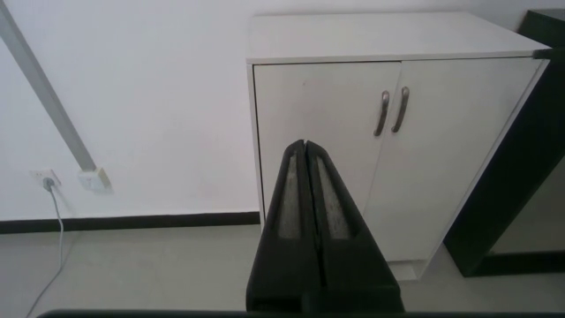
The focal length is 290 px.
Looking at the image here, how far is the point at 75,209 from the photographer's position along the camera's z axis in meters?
1.072

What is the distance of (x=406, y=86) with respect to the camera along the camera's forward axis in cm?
50.5

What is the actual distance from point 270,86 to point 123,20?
45.0 centimetres

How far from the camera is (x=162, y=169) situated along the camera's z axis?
38.01 inches

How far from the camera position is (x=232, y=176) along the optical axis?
3.288ft

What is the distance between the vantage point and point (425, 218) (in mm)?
752

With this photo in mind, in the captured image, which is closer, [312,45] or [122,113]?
[312,45]

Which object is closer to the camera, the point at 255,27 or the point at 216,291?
the point at 255,27

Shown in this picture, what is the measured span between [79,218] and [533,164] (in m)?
1.440

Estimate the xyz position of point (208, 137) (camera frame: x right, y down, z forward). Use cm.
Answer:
(-22.1, -8.1, 89.1)

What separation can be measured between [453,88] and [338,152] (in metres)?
0.233

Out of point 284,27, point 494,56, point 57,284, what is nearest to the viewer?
point 494,56

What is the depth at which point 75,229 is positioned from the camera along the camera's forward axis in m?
1.136

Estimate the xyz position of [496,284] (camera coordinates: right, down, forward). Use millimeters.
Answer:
(745, 418, 993)

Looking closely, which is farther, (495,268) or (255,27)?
(495,268)

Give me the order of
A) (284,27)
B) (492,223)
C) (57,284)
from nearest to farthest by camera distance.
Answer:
(284,27) → (492,223) → (57,284)

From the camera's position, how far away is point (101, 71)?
0.747 meters

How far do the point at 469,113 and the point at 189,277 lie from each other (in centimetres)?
95.6

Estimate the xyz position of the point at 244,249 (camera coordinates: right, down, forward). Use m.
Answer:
(-0.134, 0.320, 1.084)

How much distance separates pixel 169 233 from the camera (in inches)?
44.56

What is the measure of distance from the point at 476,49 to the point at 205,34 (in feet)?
1.871

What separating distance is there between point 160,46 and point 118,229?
77.0 cm

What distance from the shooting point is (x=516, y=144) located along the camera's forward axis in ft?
2.352
